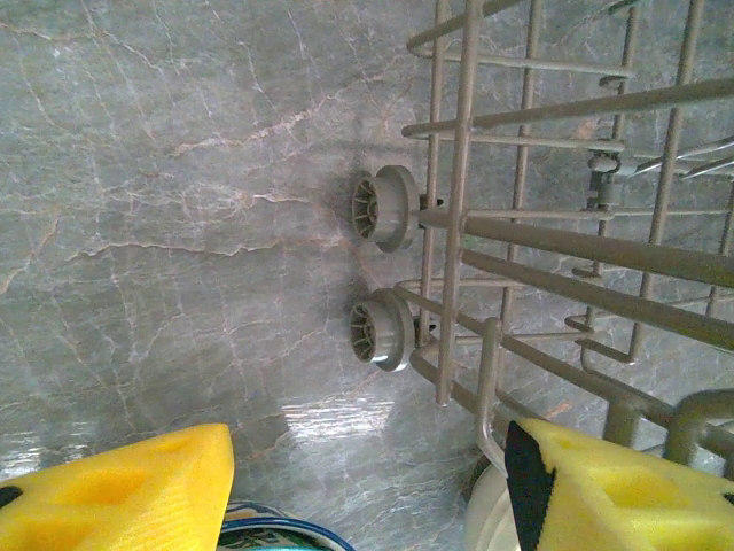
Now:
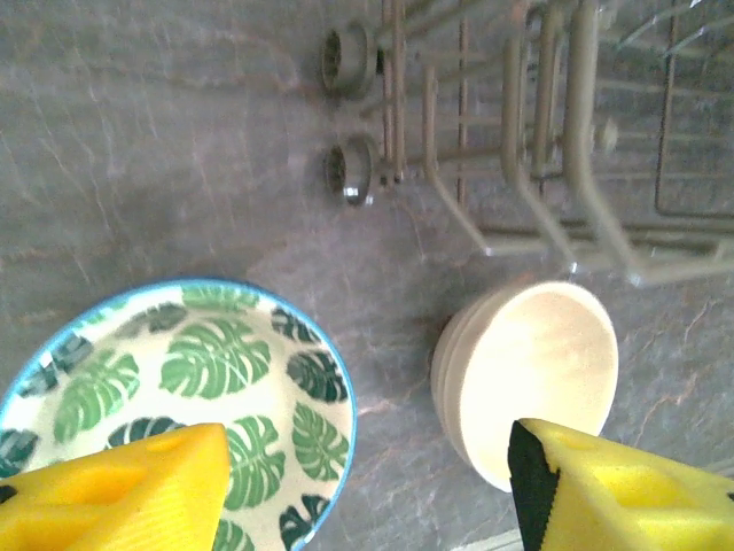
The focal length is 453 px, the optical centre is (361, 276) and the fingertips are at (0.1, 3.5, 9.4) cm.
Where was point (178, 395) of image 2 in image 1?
out of view
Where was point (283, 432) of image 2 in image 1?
out of view
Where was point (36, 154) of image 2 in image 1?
[51, 350]
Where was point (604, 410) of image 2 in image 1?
out of view
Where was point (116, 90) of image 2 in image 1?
[140, 270]
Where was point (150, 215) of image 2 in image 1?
[175, 398]
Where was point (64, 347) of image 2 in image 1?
out of view
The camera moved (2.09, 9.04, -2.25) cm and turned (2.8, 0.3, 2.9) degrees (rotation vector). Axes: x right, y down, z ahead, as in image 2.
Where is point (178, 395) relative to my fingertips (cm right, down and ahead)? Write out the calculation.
Match in image 1: out of view, so can't triangulate
Estimated depth: about 20.0 cm
Right of the camera = (x - centre x) * depth / focal length = (178 - 361) * 20.0 / 453 = -8.1 cm
Down from the camera = (y - centre y) * depth / focal length = (395 - 276) * 20.0 / 453 = 5.3 cm
Offset = (right, down, depth) - fingertips = (-8.1, 5.3, 20.0) - (0.1, 3.5, 9.4) = (-8.2, 1.8, 10.6) cm
Between the fingers? no
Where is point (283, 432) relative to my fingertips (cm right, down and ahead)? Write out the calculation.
Match in image 1: out of view, so can't triangulate
Estimated depth: about 20.8 cm
Right of the camera = (x - centre x) * depth / focal length = (283 - 361) * 20.8 / 453 = -3.6 cm
Down from the camera = (y - centre y) * depth / focal length = (432 - 276) * 20.8 / 453 = 7.2 cm
Offset = (right, down, depth) - fingertips = (-3.6, 7.2, 20.8) - (0.1, 3.5, 9.4) = (-3.7, 3.7, 11.4) cm
Between the fingers? no
